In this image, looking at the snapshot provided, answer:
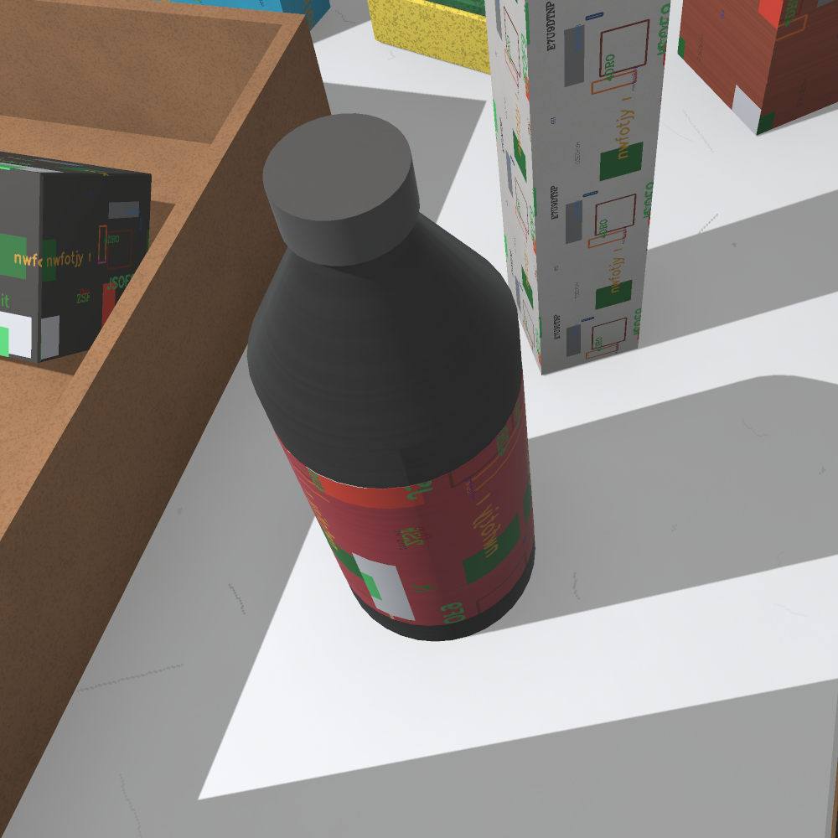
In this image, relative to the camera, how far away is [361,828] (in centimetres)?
30.0

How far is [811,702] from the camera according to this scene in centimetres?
30.2

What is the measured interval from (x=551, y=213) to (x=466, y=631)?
13.8cm

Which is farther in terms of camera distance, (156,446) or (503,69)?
(156,446)

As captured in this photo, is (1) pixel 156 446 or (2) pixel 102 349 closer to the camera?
(2) pixel 102 349

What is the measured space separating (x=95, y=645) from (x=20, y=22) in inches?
11.20

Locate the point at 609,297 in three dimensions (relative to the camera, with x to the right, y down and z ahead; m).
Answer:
(0.068, -0.043, 0.349)

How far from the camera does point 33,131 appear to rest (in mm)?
495

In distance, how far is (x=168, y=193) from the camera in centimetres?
45.8

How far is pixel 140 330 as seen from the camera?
33.0 cm

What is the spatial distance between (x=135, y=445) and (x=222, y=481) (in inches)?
1.66

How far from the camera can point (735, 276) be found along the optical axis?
0.393 metres

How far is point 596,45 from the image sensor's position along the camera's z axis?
0.851 ft

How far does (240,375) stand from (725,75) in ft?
0.820

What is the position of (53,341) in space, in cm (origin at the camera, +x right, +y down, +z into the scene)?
(-13.2, -2.8, 35.6)

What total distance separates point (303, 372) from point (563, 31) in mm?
114

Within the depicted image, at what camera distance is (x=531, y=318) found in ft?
1.198

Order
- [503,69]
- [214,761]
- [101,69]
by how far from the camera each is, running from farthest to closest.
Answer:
[101,69]
[214,761]
[503,69]

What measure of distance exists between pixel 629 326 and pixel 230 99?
211 mm

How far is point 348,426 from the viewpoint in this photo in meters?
0.221

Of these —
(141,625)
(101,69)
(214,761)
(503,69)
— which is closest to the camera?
(503,69)

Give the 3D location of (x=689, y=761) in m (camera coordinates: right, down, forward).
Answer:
(0.082, 0.104, 0.298)

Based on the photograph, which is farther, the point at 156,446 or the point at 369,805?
the point at 156,446
